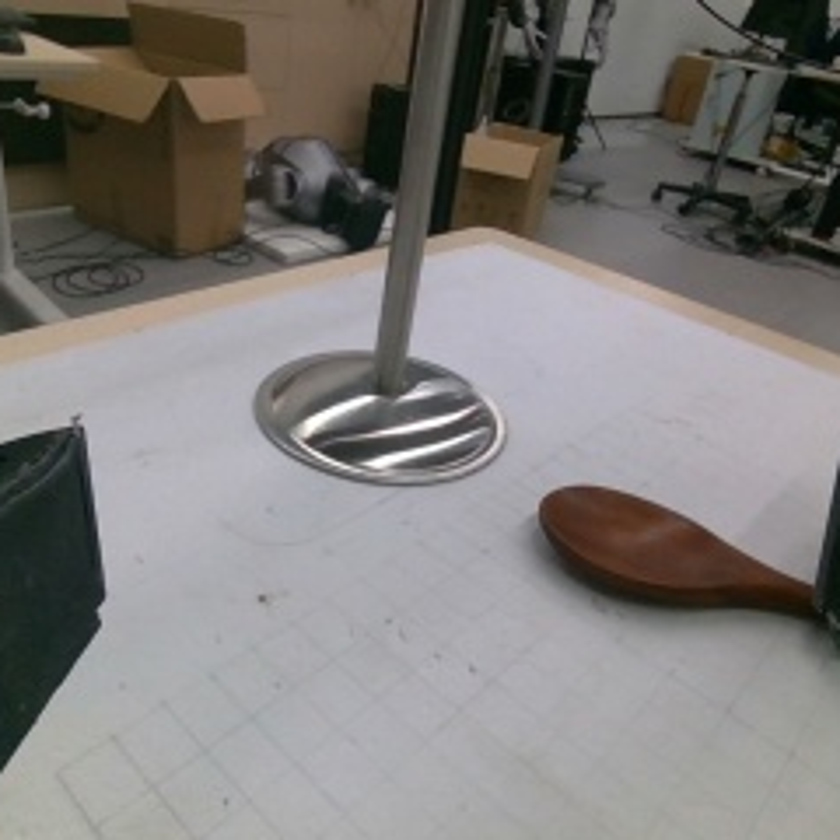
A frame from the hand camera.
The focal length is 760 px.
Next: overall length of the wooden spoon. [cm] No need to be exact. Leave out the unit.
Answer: 13
